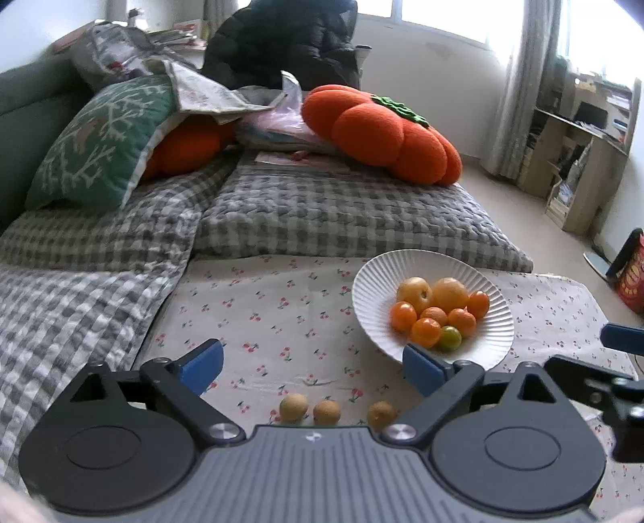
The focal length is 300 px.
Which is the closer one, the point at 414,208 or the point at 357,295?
the point at 357,295

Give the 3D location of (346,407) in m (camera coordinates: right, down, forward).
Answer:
(0.034, 0.134, 0.282)

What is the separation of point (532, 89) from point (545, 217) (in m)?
1.019

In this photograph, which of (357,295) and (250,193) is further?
(250,193)

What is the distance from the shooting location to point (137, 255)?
14.96 inches

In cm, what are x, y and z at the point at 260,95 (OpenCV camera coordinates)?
(-16.1, -55.6, 79.9)

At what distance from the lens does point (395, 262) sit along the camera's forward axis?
0.407 metres

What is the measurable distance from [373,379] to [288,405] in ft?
0.328

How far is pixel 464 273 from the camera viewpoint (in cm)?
39.6

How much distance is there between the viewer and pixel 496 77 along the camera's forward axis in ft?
5.483

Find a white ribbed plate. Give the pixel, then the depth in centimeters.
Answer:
[370,282], 37.5 centimeters

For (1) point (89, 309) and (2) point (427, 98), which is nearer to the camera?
(1) point (89, 309)

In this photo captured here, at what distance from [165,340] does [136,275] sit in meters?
0.101

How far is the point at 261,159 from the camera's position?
21.89 inches

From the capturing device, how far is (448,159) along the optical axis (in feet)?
1.764

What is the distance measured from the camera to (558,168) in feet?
5.144

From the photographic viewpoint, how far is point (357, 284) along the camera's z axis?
1.178 feet

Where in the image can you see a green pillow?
(101, 141)

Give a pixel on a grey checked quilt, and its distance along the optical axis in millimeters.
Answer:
(342, 217), 454 millimeters

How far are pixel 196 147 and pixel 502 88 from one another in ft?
8.059
